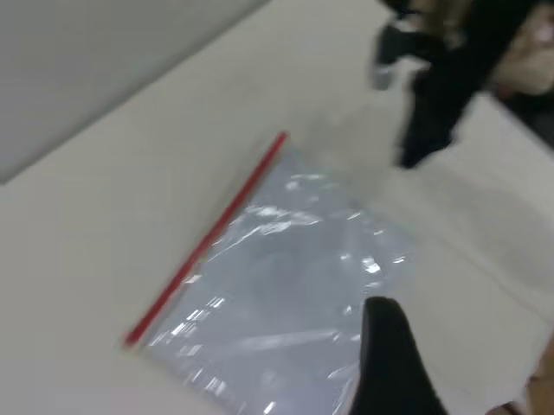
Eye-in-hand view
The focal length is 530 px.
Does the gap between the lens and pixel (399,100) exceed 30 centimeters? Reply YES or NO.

YES

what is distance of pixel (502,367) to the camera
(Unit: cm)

54 centimeters

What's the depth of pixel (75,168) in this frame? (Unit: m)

0.52 meters

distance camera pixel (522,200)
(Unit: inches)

26 inches

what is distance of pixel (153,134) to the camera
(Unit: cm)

55 centimeters

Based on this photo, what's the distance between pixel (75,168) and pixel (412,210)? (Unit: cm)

36 centimeters

